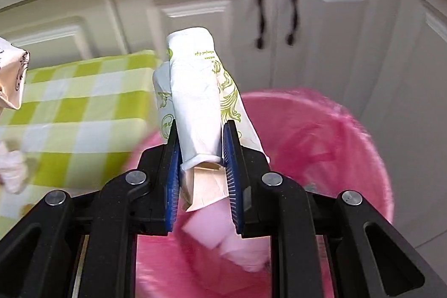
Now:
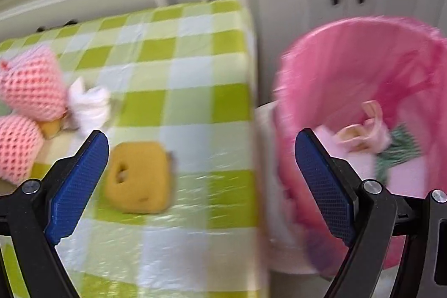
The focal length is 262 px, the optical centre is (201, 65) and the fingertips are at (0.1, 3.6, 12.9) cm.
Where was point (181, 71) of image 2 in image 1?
[86, 135]
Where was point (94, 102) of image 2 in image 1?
[11, 166]
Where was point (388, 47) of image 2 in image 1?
[282, 119]
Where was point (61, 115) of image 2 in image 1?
out of view
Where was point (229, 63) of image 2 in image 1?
[127, 129]
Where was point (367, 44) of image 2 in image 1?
[256, 116]
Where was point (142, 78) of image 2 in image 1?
[55, 139]
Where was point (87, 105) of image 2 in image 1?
[6, 168]
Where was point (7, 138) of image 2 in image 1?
out of view
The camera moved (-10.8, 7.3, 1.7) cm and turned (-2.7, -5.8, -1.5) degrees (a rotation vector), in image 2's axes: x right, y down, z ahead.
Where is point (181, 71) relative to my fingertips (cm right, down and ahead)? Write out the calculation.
In image 1: (86, 135)
Lens distortion: too large to triangulate
Estimated depth ≈ 34.6 cm
Right of the camera = (x - centre x) · depth / focal length = (181 - 201) · 34.6 / 262 = -2.6 cm
Down from the camera = (y - centre y) · depth / focal length = (71 - 65) · 34.6 / 262 = 0.8 cm
From the fingertips = (right, down, depth) - fingertips = (-2.6, 0.8, 34.6) - (0.1, 3.6, 12.9) = (-2.7, -2.8, 21.7) cm
Would the fingertips close on that exact spot? no
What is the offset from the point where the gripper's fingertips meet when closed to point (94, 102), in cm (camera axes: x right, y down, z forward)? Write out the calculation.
In image 1: (11, 166)
Lens distortion: too large to triangulate
Estimated depth ≈ 26.9 cm
Right of the camera ≈ -11.8 cm
Down from the camera ≈ 4.1 cm
From the fingertips = (right, down, depth) - fingertips = (-11.8, 4.1, 26.9) - (0.1, 3.6, 12.9) = (-11.9, 0.5, 14.0) cm
Would the fingertips close on that exact spot? no
